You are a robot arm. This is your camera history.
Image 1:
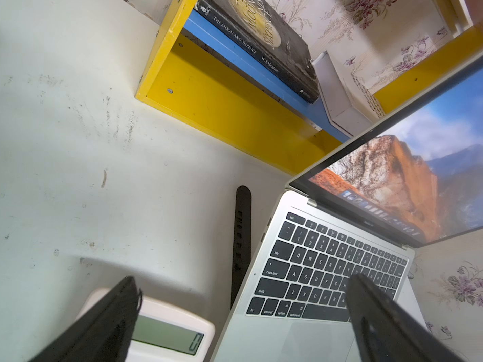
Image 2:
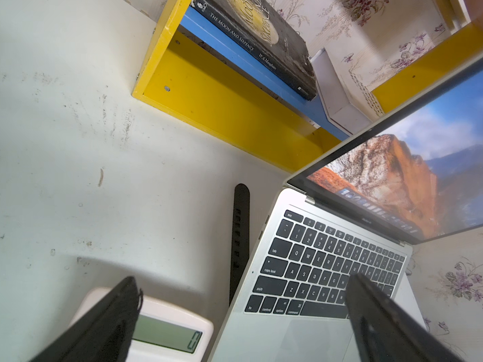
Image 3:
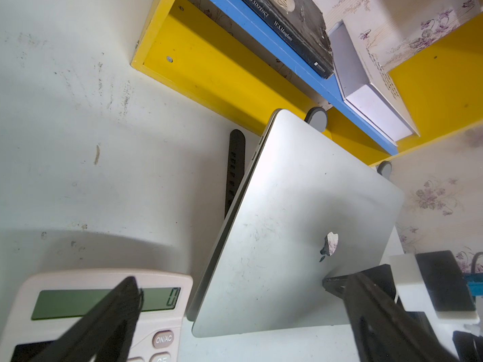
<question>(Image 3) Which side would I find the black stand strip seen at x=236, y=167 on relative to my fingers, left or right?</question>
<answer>left</answer>
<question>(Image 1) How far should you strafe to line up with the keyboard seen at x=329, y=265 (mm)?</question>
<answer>96 millimeters to the right</answer>
